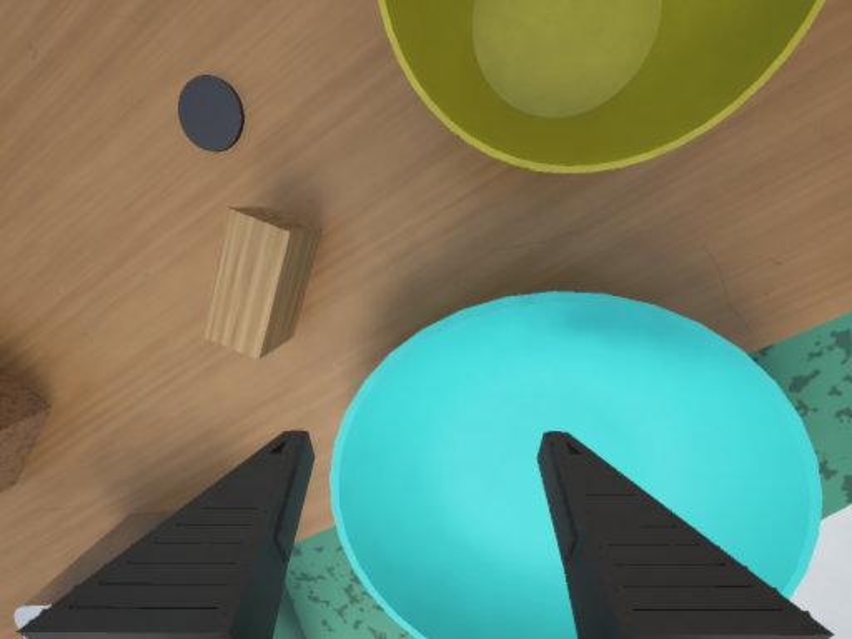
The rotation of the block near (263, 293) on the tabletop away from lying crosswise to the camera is 70 deg.
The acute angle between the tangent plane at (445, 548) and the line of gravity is 57 deg.
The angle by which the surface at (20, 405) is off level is 90 deg.
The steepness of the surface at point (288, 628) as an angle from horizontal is 90 deg.
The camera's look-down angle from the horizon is 72 deg.
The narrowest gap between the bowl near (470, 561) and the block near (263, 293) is 4 centimeters.
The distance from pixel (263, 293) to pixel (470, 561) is 14 centimeters.
